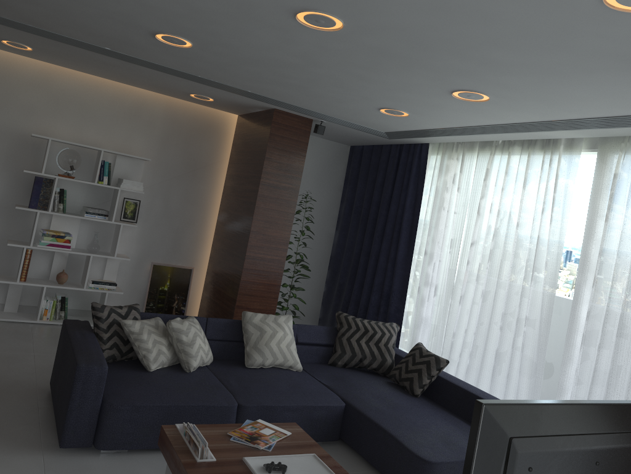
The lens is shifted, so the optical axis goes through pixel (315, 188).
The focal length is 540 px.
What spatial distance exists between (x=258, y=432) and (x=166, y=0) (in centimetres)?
239

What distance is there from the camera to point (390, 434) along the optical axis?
136 inches

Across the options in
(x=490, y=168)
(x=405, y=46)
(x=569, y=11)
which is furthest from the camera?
(x=490, y=168)

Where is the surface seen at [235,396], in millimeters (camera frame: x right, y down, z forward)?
(-526, 1370, 3588)

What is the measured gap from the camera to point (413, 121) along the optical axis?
16.0ft

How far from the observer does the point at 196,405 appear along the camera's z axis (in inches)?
131

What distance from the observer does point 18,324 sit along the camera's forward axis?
5203 millimetres

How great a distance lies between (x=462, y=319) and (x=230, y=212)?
8.83 feet

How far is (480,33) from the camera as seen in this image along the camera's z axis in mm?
2564

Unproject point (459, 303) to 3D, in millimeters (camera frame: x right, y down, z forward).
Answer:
(1344, 1078, 5083)

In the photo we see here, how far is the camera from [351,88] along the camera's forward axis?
411 cm

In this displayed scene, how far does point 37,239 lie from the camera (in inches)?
220

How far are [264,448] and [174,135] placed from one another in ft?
13.6

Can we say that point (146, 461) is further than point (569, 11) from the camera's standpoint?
Yes

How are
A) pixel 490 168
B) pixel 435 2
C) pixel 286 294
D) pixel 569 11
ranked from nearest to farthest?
pixel 569 11 → pixel 435 2 → pixel 490 168 → pixel 286 294

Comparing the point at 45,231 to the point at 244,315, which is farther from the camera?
the point at 45,231

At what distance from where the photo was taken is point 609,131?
3.89 m

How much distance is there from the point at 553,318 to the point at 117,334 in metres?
3.35

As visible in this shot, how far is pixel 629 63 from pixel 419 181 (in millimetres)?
3355

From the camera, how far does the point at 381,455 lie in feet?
11.4

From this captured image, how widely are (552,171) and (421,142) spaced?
1.63 meters

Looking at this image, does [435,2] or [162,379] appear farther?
[162,379]

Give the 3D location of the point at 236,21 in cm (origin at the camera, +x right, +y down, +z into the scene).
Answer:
(-45, -94, 308)
